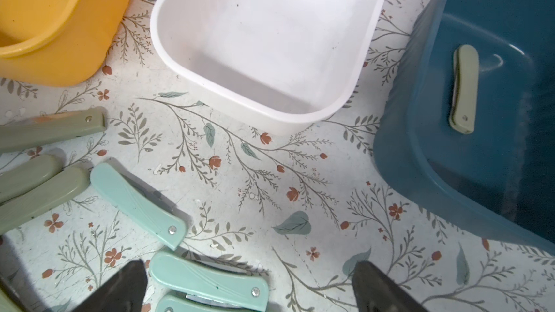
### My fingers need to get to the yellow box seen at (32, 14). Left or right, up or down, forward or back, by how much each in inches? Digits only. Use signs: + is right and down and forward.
[-9.4, -4.1, +8.2]

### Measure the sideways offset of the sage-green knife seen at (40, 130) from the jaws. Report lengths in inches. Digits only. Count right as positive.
-7.5

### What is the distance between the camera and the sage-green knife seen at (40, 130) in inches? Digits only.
7.8

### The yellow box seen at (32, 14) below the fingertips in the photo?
no

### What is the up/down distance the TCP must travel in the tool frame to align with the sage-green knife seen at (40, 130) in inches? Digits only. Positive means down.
-0.6

